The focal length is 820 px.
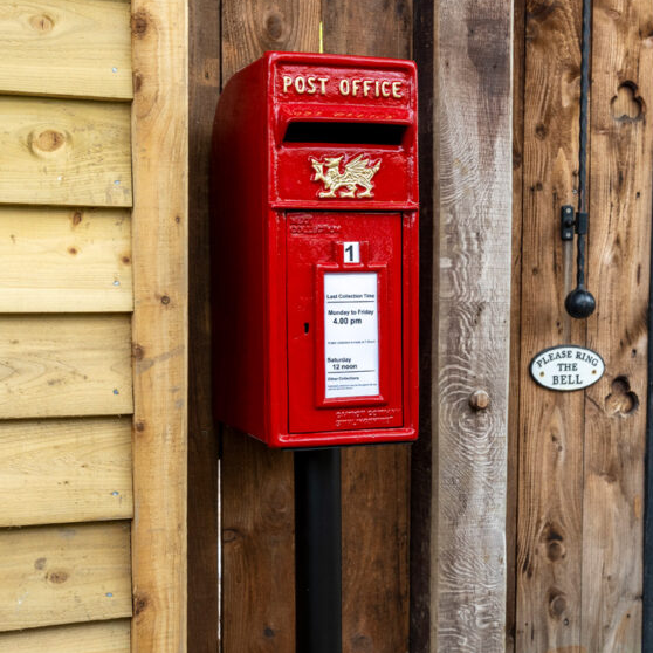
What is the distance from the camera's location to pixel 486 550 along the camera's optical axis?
78.8 inches

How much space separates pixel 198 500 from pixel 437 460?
0.58 metres

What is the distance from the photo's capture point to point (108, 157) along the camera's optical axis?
1.54 meters

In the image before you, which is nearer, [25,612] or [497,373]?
[25,612]

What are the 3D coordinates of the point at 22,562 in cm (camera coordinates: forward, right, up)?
(154, -57, -45)

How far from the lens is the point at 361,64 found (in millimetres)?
1583

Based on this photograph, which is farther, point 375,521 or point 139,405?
point 375,521

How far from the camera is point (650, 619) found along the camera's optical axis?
2371 millimetres

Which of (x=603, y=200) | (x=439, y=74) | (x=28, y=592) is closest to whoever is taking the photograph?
(x=28, y=592)

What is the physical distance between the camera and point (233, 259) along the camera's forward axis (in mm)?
1755

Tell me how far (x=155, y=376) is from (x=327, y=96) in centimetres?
63

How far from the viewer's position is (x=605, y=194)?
228 centimetres

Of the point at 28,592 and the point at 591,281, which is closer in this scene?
the point at 28,592

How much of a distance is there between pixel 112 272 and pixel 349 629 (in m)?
1.16

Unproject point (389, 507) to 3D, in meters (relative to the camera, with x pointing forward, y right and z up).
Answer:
(2.13, 0.16, -0.47)

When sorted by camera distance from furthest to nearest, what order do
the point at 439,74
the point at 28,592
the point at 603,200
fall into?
the point at 603,200 → the point at 439,74 → the point at 28,592

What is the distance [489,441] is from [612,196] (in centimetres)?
82

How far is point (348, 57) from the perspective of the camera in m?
1.56

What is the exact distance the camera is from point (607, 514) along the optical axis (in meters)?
2.33

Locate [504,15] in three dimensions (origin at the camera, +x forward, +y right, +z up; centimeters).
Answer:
(195, 43, 74)

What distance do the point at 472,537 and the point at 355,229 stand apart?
0.86m

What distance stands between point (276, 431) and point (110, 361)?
0.34 metres

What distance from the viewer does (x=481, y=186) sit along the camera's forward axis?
6.41 ft
